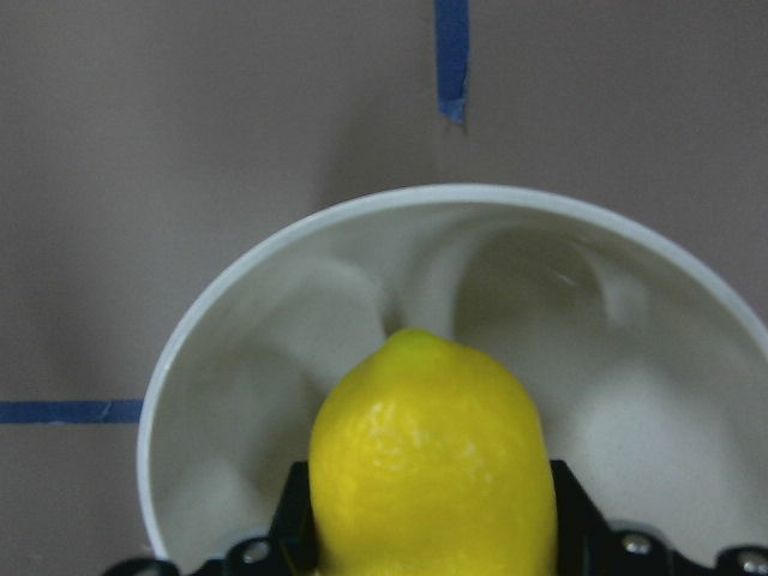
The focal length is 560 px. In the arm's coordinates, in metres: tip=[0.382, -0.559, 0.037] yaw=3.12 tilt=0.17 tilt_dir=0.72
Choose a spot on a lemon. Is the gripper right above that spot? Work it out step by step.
Lemon: at (430, 477)
Going straight down, the gripper lands at: (427, 488)
Gap right in the image ~ 0.003 m
Gap up in the image ~ 0.021 m
Image right, in the arm's axes = (cos(yaw), sin(yaw)) = (cos(3.12), sin(3.12)) = (-1.000, 0.022)
Image up, in the arm's axes = (-sin(yaw), cos(yaw)) = (-0.022, -1.000)
Move = gap right * image right + gap up * image up = 0.003 * (-1.000, 0.022) + 0.021 * (-0.022, -1.000) = (-0.003, -0.021) m
Target = tip + move = (0.382, -0.559) + (-0.003, -0.021) = (0.379, -0.580) m
Length of the move = sqrt((-0.003)**2 + (-0.021)**2) = 0.021 m
Lined up (within 0.02 m)? 0.021 >= 0.02, so no
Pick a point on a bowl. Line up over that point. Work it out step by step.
Bowl: at (639, 354)
Going straight down, the gripper lands at: (427, 488)
Gap right in the image ~ 0.065 m
Gap up in the image ~ 0.030 m
Image right, in the arm's axes = (cos(yaw), sin(yaw)) = (cos(3.12), sin(3.12)) = (-1.000, 0.022)
Image up, in the arm's axes = (-sin(yaw), cos(yaw)) = (-0.022, -1.000)
Move = gap right * image right + gap up * image up = 0.065 * (-1.000, 0.022) + 0.030 * (-0.022, -1.000) = (-0.066, -0.029) m
Target = tip + move = (0.382, -0.559) + (-0.066, -0.029) = (0.316, -0.588) m
Length of the move = sqrt((-0.066)**2 + (-0.029)**2) = 0.072 m
Already lined up (within 0.02 m)? 0.072 >= 0.02, so no
